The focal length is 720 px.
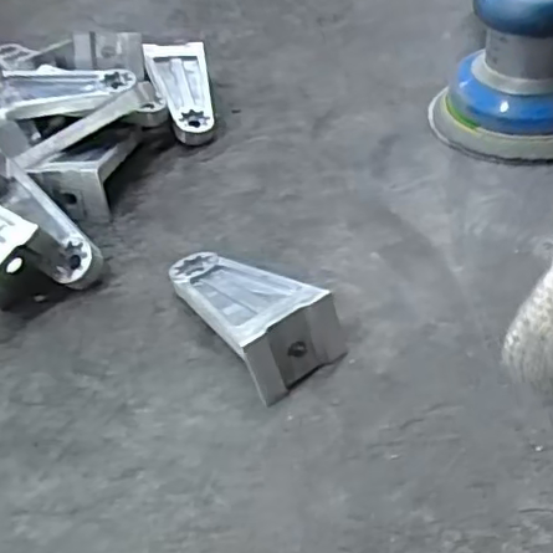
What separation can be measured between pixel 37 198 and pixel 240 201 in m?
0.106

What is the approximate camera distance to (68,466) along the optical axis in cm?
29.1

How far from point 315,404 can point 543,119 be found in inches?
8.55

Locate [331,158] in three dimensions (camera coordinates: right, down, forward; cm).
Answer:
(3.3, -7.1, 43.5)

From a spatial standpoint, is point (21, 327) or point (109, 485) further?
point (21, 327)

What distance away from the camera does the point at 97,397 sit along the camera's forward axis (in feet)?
1.040

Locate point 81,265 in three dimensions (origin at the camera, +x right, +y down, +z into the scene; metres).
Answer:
(-0.094, -0.005, 0.367)

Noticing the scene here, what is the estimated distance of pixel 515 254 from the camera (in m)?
0.344

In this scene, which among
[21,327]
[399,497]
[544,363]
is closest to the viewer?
[544,363]

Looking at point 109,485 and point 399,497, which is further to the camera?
point 109,485

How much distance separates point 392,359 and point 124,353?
0.121 metres

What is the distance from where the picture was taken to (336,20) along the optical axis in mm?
612

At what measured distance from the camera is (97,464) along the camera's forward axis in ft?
0.948

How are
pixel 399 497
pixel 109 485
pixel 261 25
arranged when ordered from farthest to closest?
pixel 261 25, pixel 109 485, pixel 399 497

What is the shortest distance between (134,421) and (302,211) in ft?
0.507

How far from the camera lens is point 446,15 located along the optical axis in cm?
58.3

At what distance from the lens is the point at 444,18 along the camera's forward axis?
1.900ft

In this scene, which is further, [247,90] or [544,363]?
[247,90]

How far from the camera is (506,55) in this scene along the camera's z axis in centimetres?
40.2

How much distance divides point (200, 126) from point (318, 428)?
0.836ft

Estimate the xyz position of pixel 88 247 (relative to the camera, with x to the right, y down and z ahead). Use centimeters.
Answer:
(-9.2, -1.4, 37.1)

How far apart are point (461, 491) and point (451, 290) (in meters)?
0.110

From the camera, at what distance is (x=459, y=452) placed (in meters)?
0.262
